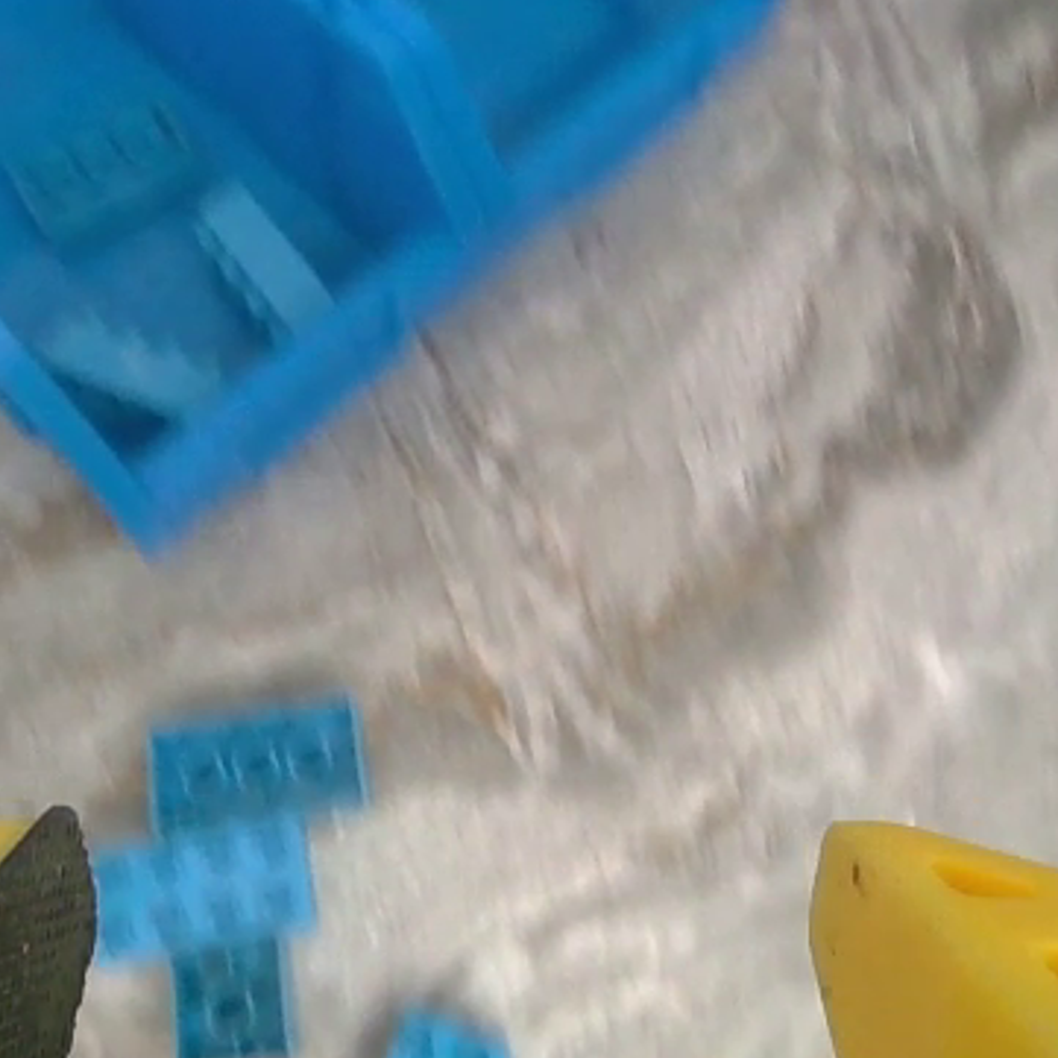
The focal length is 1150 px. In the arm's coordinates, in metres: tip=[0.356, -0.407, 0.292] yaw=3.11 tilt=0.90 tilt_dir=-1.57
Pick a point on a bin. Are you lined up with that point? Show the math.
Bin: at (605, 130)
Going straight down, the gripper lands at: (474, 981)
Gap right in the picture ≈ 0.049 m
Gap up in the picture ≈ 0.266 m
Picture right, in the arm's axes = (cos(yaw), sin(yaw)) = (cos(3.11), sin(3.11)) = (-1.000, 0.032)
Picture up, in the arm's axes = (-sin(yaw), cos(yaw)) = (-0.032, -1.000)
Move = gap right · picture right + gap up · picture up = 0.049 · (-1.000, 0.032) + 0.266 · (-0.032, -1.000) = (-0.058, -0.264) m
Target = tip + move = (0.356, -0.407) + (-0.058, -0.264) = (0.298, -0.671) m
Distance to move = √((-0.058)² + (-0.264)²) = 0.270 m
Lined up (within 0.02 m)? 0.270 ≥ 0.02, so no
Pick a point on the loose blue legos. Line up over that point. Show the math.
Loose blue legos: at (253, 766)
Going straight down, the gripper lands at: (474, 981)
Gap right in the picture ≈ -0.065 m
Gap up in the picture ≈ 0.058 m
Picture right, in the arm's axes = (cos(yaw), sin(yaw)) = (cos(3.11), sin(3.11)) = (-1.000, 0.032)
Picture up, in the arm's axes = (-sin(yaw), cos(yaw)) = (-0.032, -1.000)
Move = gap right · picture right + gap up · picture up = -0.065 · (-1.000, 0.032) + 0.058 · (-0.032, -1.000) = (0.063, -0.060) m
Target = tip + move = (0.356, -0.407) + (0.063, -0.060) = (0.419, -0.467) m
Distance to move = √(0.063² + (-0.060)²) = 0.087 m
Lined up before moving (within 0.02 m)? 0.087 ≥ 0.02, so no
